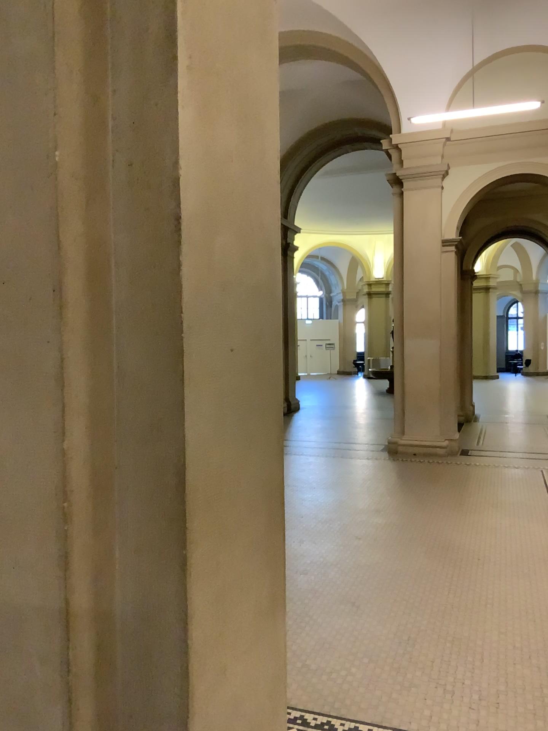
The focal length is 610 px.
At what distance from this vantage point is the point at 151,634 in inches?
55.6

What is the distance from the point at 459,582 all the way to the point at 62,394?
3630mm

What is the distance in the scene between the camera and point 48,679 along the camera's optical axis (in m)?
1.28

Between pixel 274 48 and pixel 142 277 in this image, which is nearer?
pixel 142 277

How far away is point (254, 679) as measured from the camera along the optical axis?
5.66 feet

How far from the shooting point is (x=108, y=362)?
1396 millimetres

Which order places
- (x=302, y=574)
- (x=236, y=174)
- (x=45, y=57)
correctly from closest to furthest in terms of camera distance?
(x=45, y=57), (x=236, y=174), (x=302, y=574)

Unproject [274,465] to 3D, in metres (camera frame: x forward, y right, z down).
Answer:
(1.90, 0.00, 0.34)

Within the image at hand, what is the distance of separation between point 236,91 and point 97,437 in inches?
38.6

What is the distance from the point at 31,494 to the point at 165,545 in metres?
0.32

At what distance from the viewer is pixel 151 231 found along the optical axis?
54.1 inches

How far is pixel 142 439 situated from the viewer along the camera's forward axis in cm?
138

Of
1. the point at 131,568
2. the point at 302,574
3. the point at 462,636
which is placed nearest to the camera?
the point at 131,568

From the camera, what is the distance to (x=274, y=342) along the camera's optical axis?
1867mm

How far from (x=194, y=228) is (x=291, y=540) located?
398 cm

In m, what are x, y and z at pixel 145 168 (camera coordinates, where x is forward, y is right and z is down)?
(1.37, -0.29, -0.43)

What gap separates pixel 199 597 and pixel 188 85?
120 cm

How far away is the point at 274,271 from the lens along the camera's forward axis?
1.86 m

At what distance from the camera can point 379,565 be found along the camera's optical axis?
4418 millimetres

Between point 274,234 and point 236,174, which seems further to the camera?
point 274,234

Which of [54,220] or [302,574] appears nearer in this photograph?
[54,220]

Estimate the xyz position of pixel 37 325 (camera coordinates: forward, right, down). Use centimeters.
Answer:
(127, -49, -7)

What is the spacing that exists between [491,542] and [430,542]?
0.47 m
